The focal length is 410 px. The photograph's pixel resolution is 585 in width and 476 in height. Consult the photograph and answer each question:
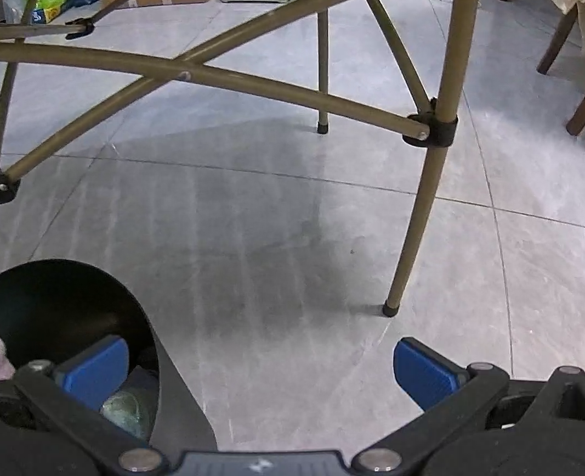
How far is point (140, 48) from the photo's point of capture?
3.816 feet

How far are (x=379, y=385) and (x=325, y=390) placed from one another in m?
0.07

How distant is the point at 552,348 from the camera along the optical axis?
523 millimetres

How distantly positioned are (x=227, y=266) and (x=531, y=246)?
0.53 meters

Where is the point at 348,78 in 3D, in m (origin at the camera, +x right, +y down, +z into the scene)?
(0.149, -0.408, 0.986)

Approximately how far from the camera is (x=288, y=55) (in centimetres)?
107.9

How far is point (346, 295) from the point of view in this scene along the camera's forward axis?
591 mm

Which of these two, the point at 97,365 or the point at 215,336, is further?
the point at 215,336

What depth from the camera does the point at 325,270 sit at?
619mm

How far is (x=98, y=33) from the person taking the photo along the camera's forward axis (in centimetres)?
130.5

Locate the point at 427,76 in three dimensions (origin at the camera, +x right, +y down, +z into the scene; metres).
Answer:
(0.374, -0.440, 1.012)

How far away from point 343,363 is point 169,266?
0.31 m

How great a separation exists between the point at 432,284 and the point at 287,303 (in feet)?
0.74

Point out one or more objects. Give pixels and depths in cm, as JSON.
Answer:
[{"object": "bin", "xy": [53, 293], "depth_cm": 30.9}, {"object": "wrapper", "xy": [130, 408], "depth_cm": 33.6}]

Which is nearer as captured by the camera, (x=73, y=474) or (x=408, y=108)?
(x=73, y=474)

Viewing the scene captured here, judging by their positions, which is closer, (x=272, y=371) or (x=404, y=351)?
(x=404, y=351)

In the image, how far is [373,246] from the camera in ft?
2.12

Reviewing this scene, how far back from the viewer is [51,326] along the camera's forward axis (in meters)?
0.34
